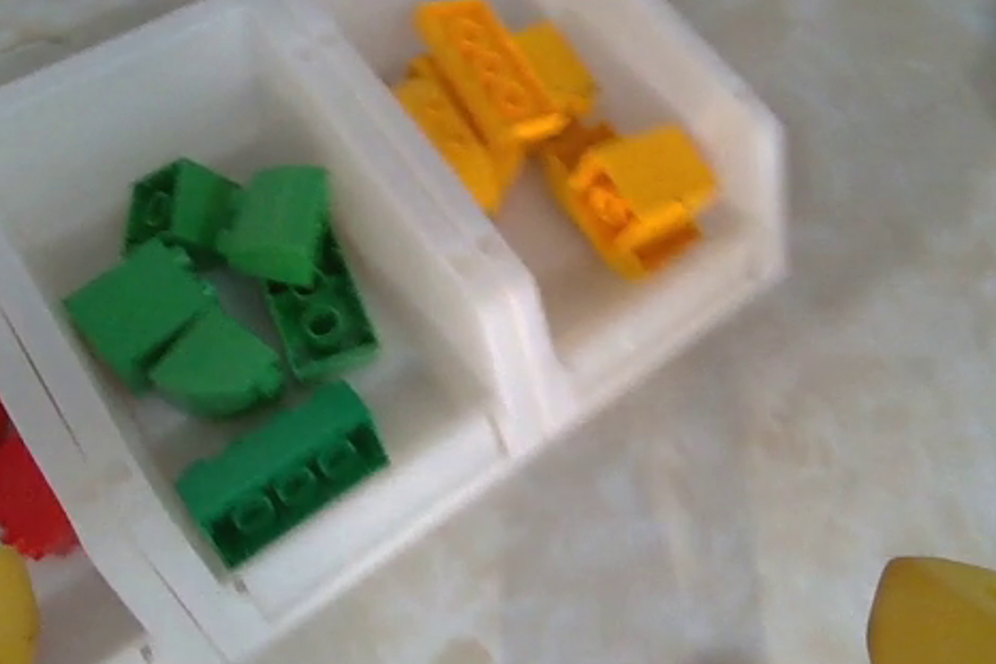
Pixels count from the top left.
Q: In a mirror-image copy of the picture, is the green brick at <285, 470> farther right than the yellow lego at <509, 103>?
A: yes
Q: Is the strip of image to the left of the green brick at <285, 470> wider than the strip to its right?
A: no
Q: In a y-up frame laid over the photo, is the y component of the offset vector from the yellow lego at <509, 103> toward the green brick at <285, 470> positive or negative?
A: negative
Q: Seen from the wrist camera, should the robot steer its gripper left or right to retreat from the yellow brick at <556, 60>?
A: left
